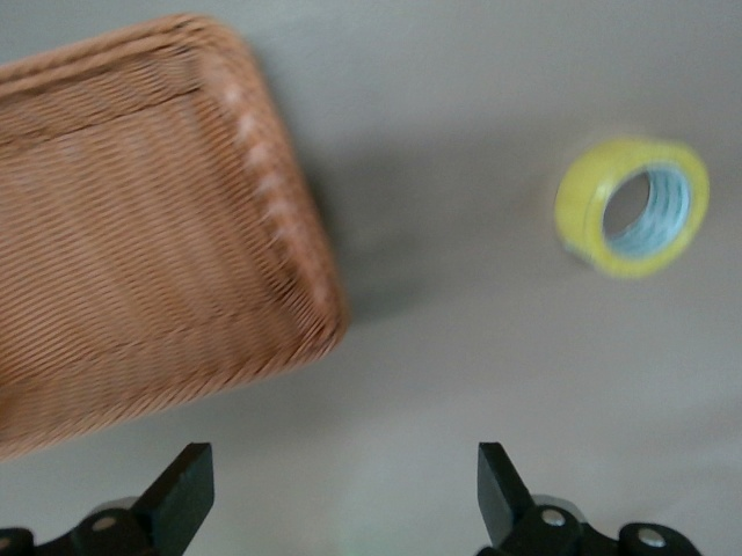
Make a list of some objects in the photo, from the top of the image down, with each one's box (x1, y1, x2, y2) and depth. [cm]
1. brown wicker basket: [0, 14, 347, 459], 35.4 cm
2. yellow tape roll: [555, 138, 710, 278], 37.9 cm

